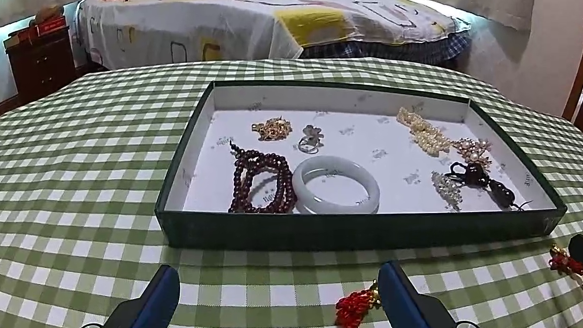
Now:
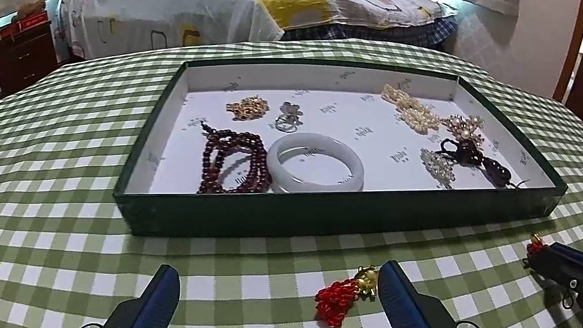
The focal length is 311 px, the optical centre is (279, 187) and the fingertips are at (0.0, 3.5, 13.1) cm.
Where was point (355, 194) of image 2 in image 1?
[371, 216]
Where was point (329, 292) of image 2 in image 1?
[347, 301]
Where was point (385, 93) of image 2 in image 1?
[400, 116]
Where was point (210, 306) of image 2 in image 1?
[242, 312]
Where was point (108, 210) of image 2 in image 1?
[144, 223]
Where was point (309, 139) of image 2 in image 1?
[330, 161]
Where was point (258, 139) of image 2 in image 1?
[284, 160]
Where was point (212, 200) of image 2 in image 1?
[245, 218]
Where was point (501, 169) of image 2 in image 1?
[506, 191]
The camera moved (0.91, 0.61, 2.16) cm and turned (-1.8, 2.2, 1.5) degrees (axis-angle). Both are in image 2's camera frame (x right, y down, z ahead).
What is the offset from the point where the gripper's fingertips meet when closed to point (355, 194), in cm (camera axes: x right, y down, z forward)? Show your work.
Match in image 1: (371, 216)
Lens distortion: small
Without the rotation = (371, 216) rotated by (1.8, -2.2, -1.5) degrees = (359, 204)
Parallax in y = 204 − 194 = 10 px
Pixels from centre = 204 − 187 = 17 px
Depth = (focal length × move down − pixels from centre × move ahead) / parallax = (311 × 0.61 − 17 × 2.16) / 10 = (189.71 − 36.72) / 10 = 152.99 / 10 = 15.3 cm
Right of the camera = (x − centre x) × depth / focal length = (355 − 279) × 15.3 / 311 = 3.7 cm
Down from the camera = (y − centre y) × depth / focal length = (194 − 187) × 15.3 / 311 = 0.3 cm
From the fingertips = (right, down, depth) − fingertips = (3.7, 0.3, 15.3) − (0.0, 3.5, 13.1) = (3.7, -3.2, 2.2) cm
Between the fingers? no
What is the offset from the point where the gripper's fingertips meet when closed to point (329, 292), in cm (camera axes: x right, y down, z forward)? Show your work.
Match in image 1: (347, 301)
Lens distortion: small
Without the rotation = (347, 301) rotated by (1.8, -2.2, -1.5) degrees = (337, 288)
Parallax in x = 337 − 329 = 8 px, too small to triangulate
Depth ≈ 13.9 cm
Right of the camera ≈ 2.3 cm
Down from the camera ≈ 4.9 cm
From the fingertips = (right, down, depth) − fingertips = (2.3, 4.9, 13.9) − (0.0, 3.5, 13.1) = (2.3, 1.4, 0.8) cm
Between the fingers? maybe
